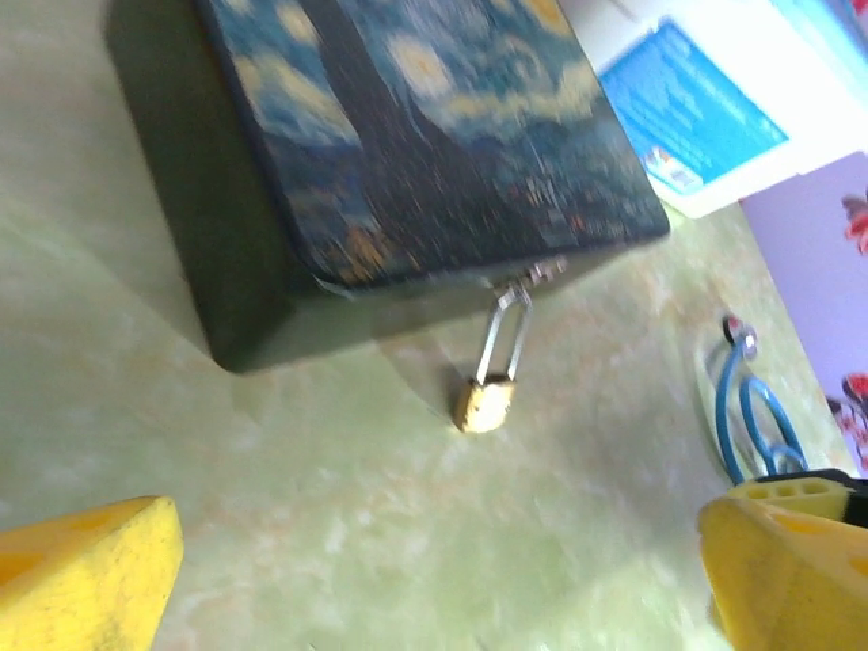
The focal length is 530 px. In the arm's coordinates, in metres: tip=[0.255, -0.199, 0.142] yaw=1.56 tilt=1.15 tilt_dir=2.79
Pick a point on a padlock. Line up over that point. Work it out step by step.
Padlock: at (486, 396)
Where the gripper would land: (223, 554)
Error right in the picture ~ 0.103 m
Error up in the picture ~ 0.078 m
Picture right, in the arm's axes = (cos(yaw), sin(yaw)) = (cos(1.56), sin(1.56)) = (0.011, 1.000)
Picture up, in the arm's axes = (-sin(yaw), cos(yaw)) = (-1.000, 0.011)
Move = error right * picture right + error up * picture up = 0.103 * (0.011, 1.000) + 0.078 * (-1.000, 0.011) = (-0.077, 0.104) m
Target = tip + move = (0.255, -0.199) + (-0.077, 0.104) = (0.178, -0.095) m
Length of the move = sqrt((-0.077)**2 + 0.104**2) = 0.129 m
Lined up before moving (within 0.02 m)? 0.129 >= 0.02, so no
